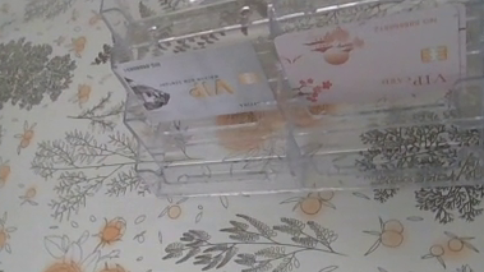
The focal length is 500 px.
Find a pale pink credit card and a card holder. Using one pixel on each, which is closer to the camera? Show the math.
Pale pink credit card: pixel (395, 56), depth ≈ 25.0 cm
Card holder: pixel (208, 79), depth ≈ 29.2 cm
Compare the depths: 25.0 < 29.2
Closer: pale pink credit card
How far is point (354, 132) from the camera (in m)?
0.30
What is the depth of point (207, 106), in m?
0.31
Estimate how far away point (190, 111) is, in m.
0.32
